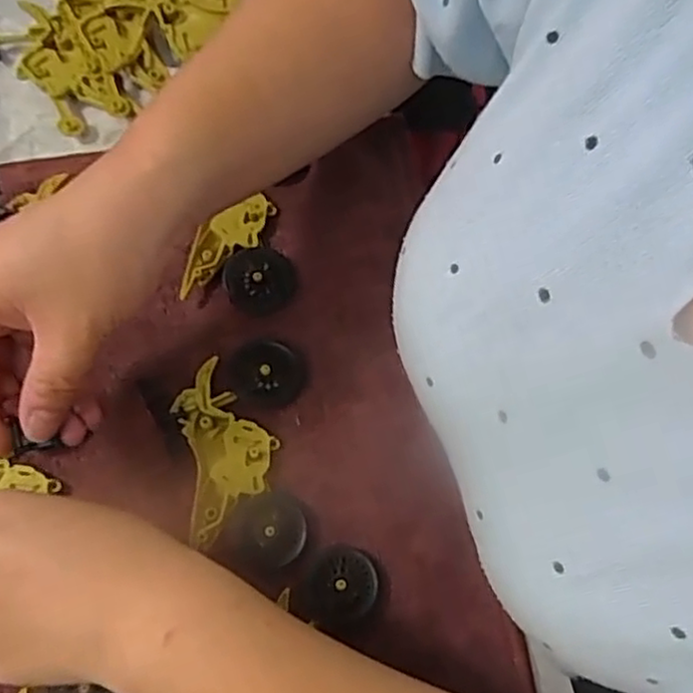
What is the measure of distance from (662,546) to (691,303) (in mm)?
76

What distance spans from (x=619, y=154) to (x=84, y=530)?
0.232m

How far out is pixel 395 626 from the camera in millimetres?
319

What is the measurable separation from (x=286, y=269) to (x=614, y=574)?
25.9 cm

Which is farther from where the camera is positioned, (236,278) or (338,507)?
(236,278)

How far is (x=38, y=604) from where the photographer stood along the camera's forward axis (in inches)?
10.06

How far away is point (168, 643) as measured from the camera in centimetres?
23.7

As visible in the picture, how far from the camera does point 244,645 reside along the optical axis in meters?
0.237

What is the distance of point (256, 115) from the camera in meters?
0.325

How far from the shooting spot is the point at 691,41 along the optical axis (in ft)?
0.622

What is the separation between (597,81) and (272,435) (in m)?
0.229

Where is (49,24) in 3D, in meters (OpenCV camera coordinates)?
(-0.182, -0.198, 0.480)

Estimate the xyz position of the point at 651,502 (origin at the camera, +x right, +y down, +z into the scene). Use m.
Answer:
(0.097, 0.050, 0.202)

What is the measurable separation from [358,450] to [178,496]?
0.098m

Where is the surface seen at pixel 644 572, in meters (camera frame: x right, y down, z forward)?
(0.097, 0.073, 0.205)

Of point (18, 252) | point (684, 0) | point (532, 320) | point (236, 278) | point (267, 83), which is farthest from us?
point (236, 278)

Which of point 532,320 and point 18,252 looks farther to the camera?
point 18,252

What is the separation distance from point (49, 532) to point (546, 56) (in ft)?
0.818

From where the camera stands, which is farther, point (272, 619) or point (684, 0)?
point (272, 619)

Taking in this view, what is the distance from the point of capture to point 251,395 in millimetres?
373

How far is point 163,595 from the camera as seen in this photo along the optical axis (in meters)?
0.251

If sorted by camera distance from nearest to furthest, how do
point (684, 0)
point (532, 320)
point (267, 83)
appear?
point (684, 0) → point (532, 320) → point (267, 83)

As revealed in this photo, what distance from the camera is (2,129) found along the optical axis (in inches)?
18.66
